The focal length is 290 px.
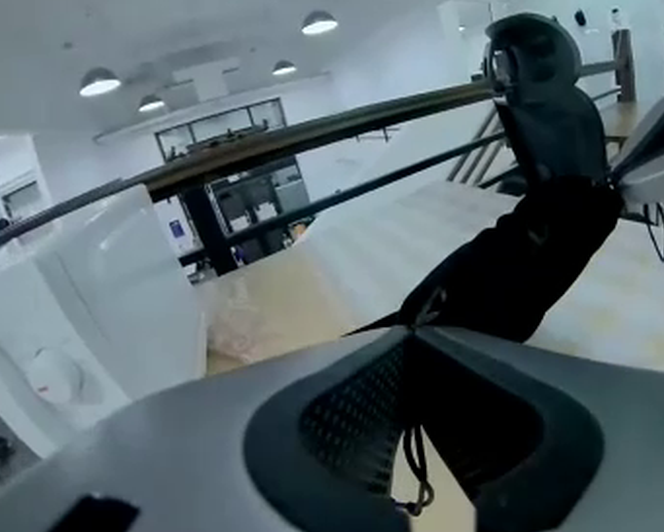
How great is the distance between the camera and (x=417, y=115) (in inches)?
32.54

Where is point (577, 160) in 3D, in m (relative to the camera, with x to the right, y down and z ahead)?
(0.424, -0.164, 0.374)

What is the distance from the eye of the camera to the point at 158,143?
5.62m

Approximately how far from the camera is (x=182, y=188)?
0.69 metres

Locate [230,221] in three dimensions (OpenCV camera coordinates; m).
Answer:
(-2.331, -0.951, 6.796)

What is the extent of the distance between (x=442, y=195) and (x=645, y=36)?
15.616ft

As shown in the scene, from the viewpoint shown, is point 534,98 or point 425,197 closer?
point 534,98

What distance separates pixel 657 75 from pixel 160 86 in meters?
8.41

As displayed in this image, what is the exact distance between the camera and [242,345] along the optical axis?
46.2 cm

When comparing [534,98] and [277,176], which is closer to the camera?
[534,98]

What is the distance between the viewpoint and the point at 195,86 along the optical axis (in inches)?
193.21

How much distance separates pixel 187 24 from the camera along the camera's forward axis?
349.5cm

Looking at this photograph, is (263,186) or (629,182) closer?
(629,182)

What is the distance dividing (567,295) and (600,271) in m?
0.07

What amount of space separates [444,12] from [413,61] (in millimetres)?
947

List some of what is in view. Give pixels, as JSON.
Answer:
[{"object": "thin black drawstring", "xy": [409, 439]}]

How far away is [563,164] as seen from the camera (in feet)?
1.57

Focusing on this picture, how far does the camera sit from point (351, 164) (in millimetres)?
5694
